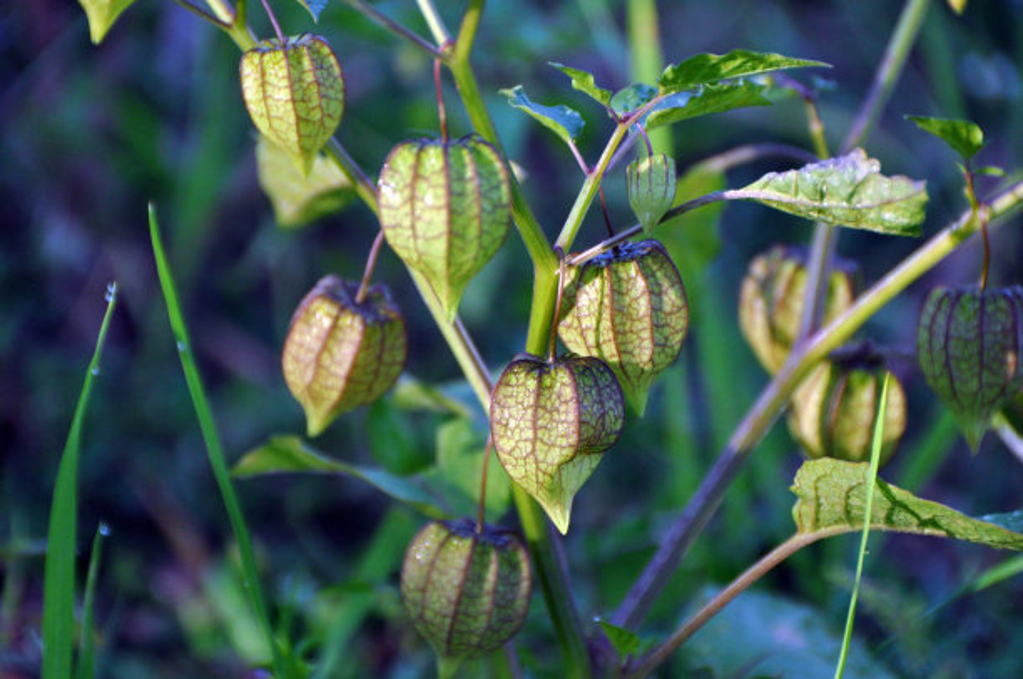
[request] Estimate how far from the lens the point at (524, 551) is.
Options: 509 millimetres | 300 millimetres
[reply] 300 millimetres
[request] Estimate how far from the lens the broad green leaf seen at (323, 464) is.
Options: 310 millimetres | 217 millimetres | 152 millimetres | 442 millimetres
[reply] 310 millimetres
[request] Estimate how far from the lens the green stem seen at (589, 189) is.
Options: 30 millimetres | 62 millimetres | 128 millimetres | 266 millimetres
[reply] 266 millimetres
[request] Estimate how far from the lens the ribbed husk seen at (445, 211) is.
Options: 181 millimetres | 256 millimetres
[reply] 256 millimetres
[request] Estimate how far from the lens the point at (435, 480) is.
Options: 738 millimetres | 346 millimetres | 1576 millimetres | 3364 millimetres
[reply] 346 millimetres
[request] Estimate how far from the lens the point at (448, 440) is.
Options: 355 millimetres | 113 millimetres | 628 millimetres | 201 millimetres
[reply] 355 millimetres
